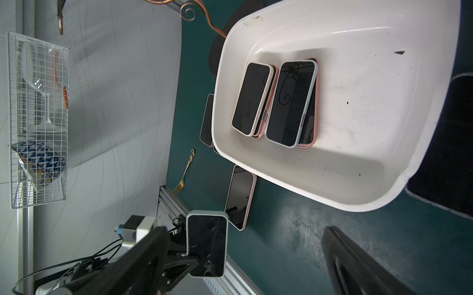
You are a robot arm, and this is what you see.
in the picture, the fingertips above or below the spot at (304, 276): above
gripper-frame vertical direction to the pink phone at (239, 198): down
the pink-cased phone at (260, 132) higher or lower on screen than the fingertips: higher
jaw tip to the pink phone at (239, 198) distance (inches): 14
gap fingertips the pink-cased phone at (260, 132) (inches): 12
